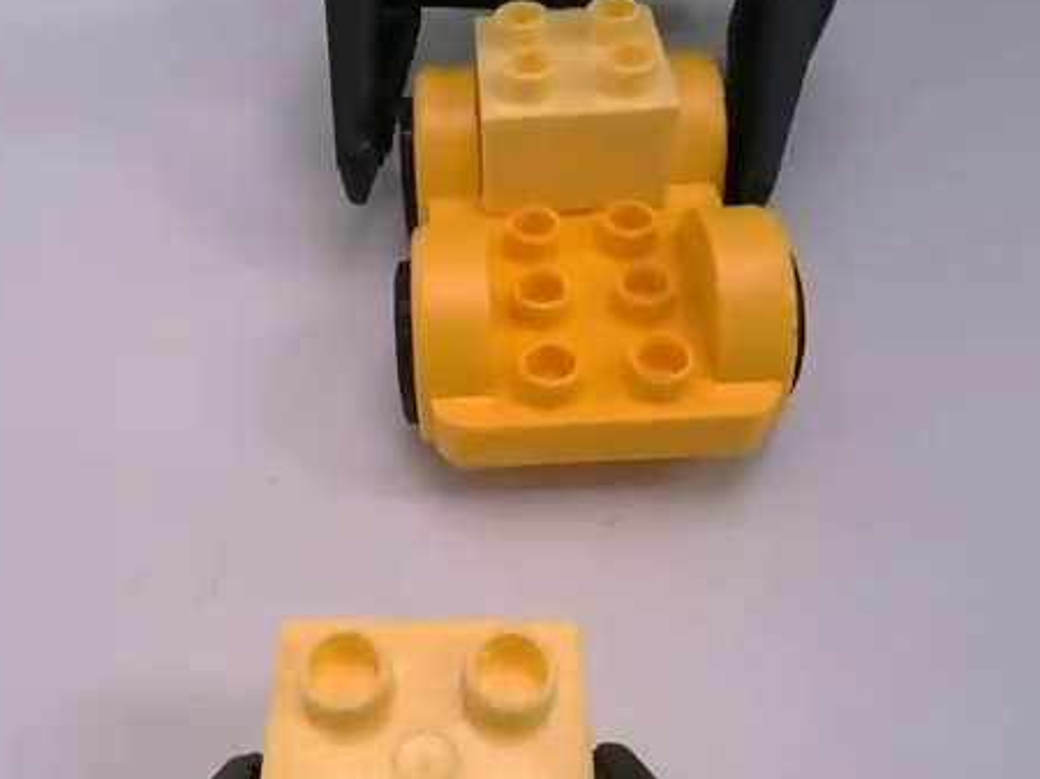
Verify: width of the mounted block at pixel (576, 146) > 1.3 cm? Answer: Yes.
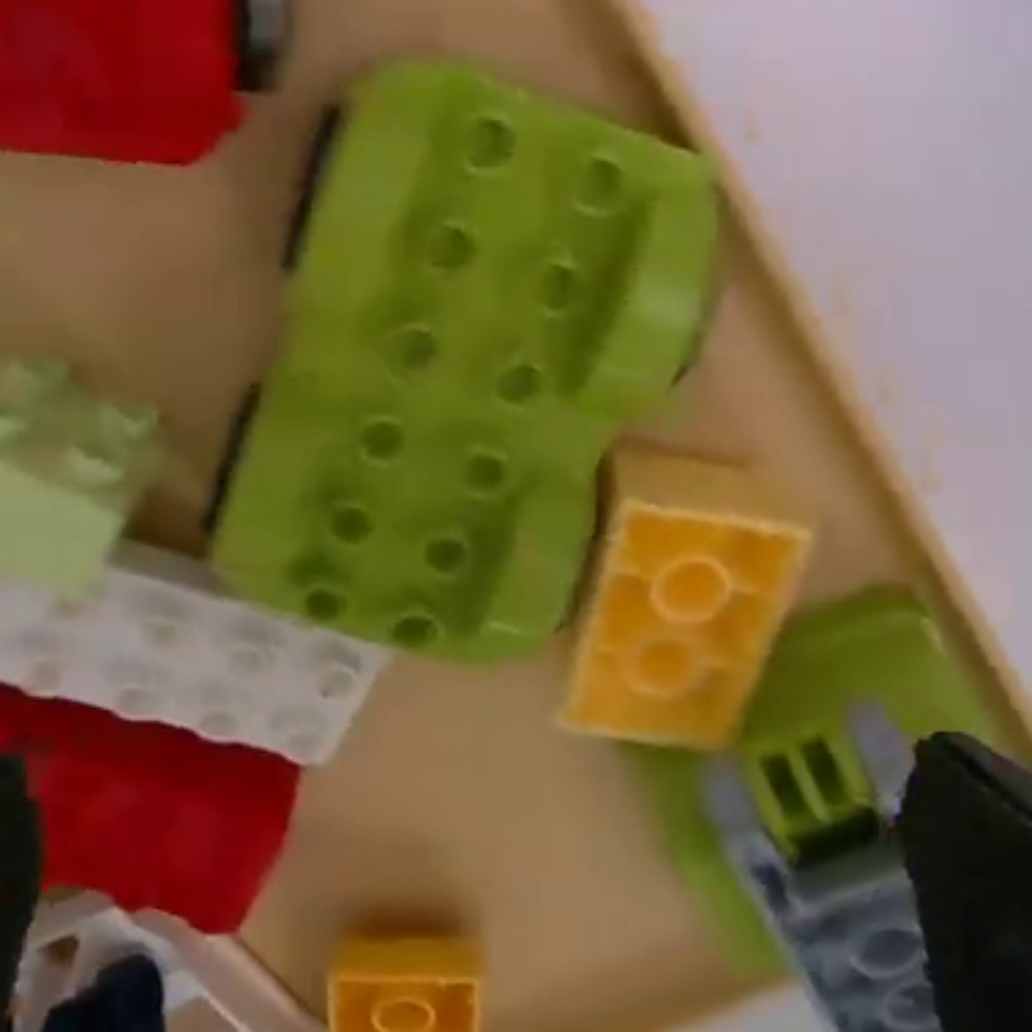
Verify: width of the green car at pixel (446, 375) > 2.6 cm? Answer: Yes.
